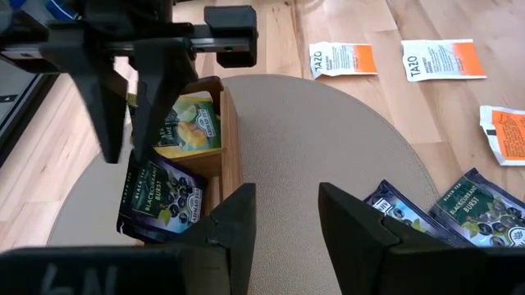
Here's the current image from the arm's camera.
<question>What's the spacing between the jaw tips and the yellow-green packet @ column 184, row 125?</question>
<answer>17.5 centimetres</answer>
